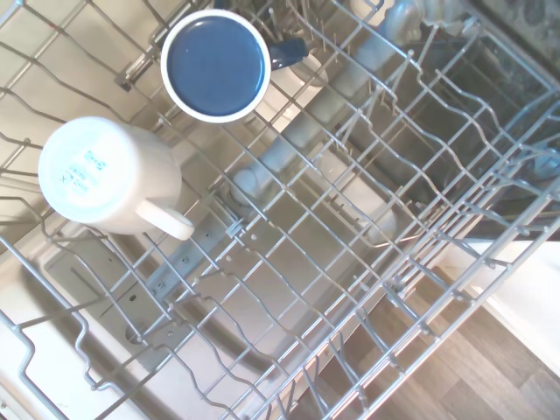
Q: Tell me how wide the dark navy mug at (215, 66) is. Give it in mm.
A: 81
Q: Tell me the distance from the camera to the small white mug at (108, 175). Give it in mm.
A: 419
